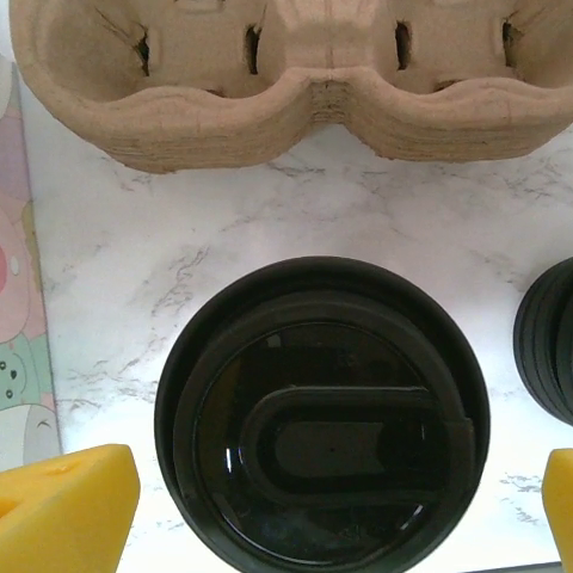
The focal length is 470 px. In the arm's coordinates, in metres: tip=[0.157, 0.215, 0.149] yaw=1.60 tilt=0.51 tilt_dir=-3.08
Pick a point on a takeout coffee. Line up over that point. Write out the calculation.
Takeout coffee: pixel (320, 418)
Where the gripper would land: (342, 441)
Gap right in the image: about -0.005 m
Gap up in the image: about 0.006 m
Image right, in the arm's axes = (cos(yaw), sin(yaw)) = (cos(1.60), sin(1.60)) = (-0.029, 1.000)
Image up, in the arm's axes = (-sin(yaw), cos(yaw)) = (-1.000, -0.029)
Move = gap right * image right + gap up * image up = -0.005 * (-0.029, 1.000) + 0.006 * (-1.000, -0.029) = (-0.006, -0.005) m
New position = tip + move = (0.157, 0.215) + (-0.006, -0.005) = (0.151, 0.210) m
Length of the move = sqrt((-0.006)^2 + (-0.005)^2) = 0.008 m
Lined up already (within 0.02 m)? 0.008 < 0.02, so yes
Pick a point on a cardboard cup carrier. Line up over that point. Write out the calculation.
Cardboard cup carrier: pixel (314, 72)
Where the gripper would land: (342, 441)
Gap right in the image: about -0.010 m
Gap up in the image: about 0.113 m
Image right, in the arm's axes = (cos(yaw), sin(yaw)) = (cos(1.60), sin(1.60)) = (-0.029, 1.000)
Image up, in the arm's axes = (-sin(yaw), cos(yaw)) = (-1.000, -0.029)
Move = gap right * image right + gap up * image up = -0.010 * (-0.029, 1.000) + 0.113 * (-1.000, -0.029) = (-0.113, -0.013) m
New position = tip + move = (0.157, 0.215) + (-0.113, -0.013) = (0.044, 0.202) m
Length of the move = sqrt((-0.113)^2 + (-0.013)^2) = 0.114 m
Lined up already (within 0.02 m)? 0.114 >= 0.02, so no
